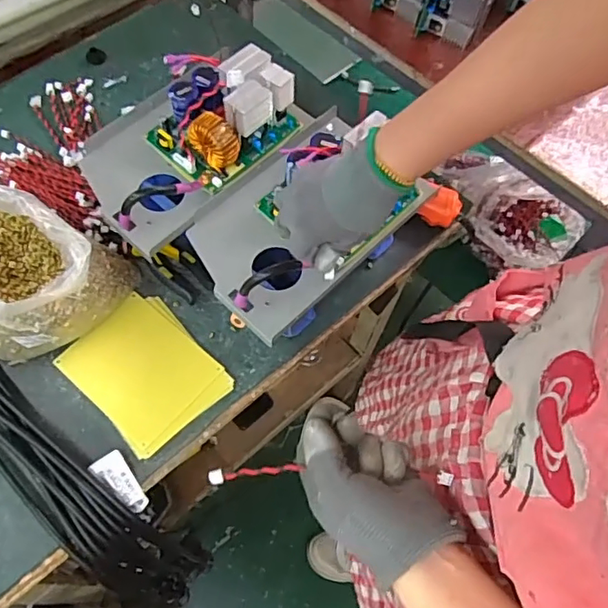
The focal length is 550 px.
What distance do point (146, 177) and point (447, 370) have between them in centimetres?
40.7

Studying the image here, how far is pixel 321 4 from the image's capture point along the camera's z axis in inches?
32.85

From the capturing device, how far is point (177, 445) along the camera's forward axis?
585mm

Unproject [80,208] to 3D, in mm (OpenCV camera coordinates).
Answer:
(-283, -120, 688)

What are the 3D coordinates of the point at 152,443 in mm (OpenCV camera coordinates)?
(-162, 149, 579)

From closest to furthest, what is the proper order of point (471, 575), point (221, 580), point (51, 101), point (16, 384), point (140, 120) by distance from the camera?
point (471, 575) → point (16, 384) → point (140, 120) → point (51, 101) → point (221, 580)

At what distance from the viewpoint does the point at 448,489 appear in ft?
1.298

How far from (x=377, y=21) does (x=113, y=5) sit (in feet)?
1.388

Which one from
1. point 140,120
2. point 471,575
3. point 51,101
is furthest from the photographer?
point 51,101

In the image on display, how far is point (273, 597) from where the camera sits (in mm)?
1159

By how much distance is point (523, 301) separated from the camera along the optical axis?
474mm

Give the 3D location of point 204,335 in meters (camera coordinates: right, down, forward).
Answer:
(-0.118, 0.038, 0.645)

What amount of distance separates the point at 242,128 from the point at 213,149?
4.0cm

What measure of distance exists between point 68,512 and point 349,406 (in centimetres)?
86.8

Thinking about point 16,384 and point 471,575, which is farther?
point 16,384

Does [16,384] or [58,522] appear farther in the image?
[16,384]

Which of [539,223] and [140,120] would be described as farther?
[539,223]

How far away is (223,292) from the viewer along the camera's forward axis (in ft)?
1.888

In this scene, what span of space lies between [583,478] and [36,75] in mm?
866

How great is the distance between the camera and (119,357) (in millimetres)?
622

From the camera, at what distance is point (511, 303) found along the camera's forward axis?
18.86 inches

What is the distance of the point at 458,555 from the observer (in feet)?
1.088

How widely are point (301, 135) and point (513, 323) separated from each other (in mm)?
357
